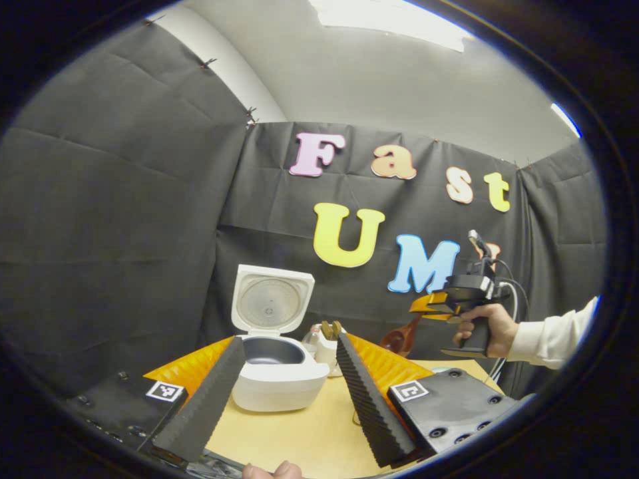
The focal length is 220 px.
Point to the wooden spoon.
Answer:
(399, 338)

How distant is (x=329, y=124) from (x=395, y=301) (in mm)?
1299

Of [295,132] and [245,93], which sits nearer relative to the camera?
[295,132]

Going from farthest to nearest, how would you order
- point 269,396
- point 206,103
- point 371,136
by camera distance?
point 371,136 → point 206,103 → point 269,396

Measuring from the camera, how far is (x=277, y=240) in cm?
109.4

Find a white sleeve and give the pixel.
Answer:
(550, 332)

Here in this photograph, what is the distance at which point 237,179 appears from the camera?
3.866ft

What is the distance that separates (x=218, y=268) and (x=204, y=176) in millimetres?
579

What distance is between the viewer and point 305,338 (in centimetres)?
70.3

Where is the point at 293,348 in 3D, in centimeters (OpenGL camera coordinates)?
(-7.6, -42.5, -63.4)

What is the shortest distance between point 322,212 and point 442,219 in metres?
0.660

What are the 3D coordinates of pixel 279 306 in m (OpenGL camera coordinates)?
(-0.134, -0.262, -0.686)

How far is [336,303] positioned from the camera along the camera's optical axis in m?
1.025

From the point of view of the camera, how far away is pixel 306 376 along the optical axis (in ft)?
1.362

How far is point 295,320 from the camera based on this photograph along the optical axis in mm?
705

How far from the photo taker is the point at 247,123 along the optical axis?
126.0 centimetres

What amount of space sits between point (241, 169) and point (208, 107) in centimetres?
50.8

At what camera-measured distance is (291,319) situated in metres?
0.702

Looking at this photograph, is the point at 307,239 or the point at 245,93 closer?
the point at 307,239

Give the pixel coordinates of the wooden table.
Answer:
[297, 433]
